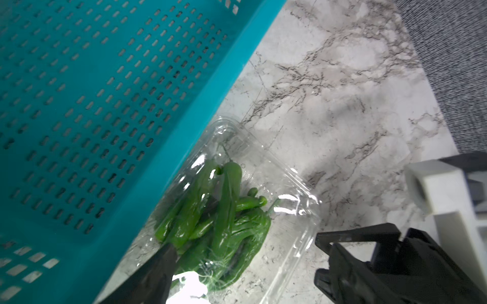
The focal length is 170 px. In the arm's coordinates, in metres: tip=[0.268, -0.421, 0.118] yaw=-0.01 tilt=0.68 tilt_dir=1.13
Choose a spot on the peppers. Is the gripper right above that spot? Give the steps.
Peppers: at (224, 210)
Spot straight below the gripper: (228, 226)
Gap right in the image ≈ -0.003 m
Gap up in the image ≈ 0.011 m
Image right, in the arm's axes = (cos(yaw), sin(yaw)) = (cos(-0.01), sin(-0.01)) = (1.000, -0.010)
Image up, in the arm's axes = (-sin(yaw), cos(yaw)) = (0.010, 1.000)
Move = gap right × image right + gap up × image up = -0.003 × (1.000, -0.010) + 0.011 × (0.010, 1.000) = (-0.003, 0.011) m
Target = tip + move = (0.268, -0.421) + (-0.003, 0.011) = (0.265, -0.410) m
Distance to move = √((-0.003)² + 0.011²) = 0.011 m
Lined up (within 0.02 m)? 0.011 < 0.02, so yes
